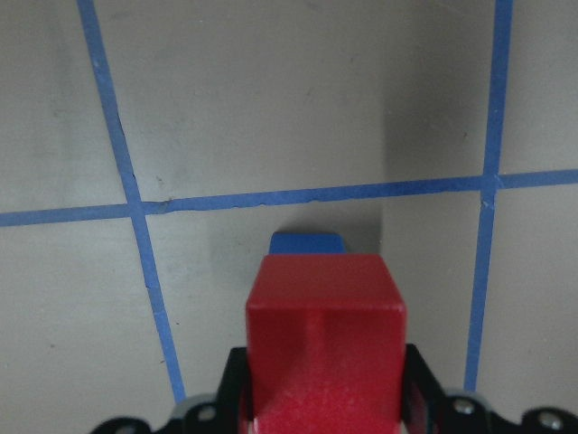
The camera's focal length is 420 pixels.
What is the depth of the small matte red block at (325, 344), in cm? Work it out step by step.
True size ≈ 4.9 cm
Endpoints: (247, 344), (404, 344)
Size in the image = 404 - 247 = 157 px
Distance from the camera = focal length * true size / size in the image = 420 * 4.9 / 157 = 13.1 cm
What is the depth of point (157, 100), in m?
0.262
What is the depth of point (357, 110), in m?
0.261
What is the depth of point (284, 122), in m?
0.265
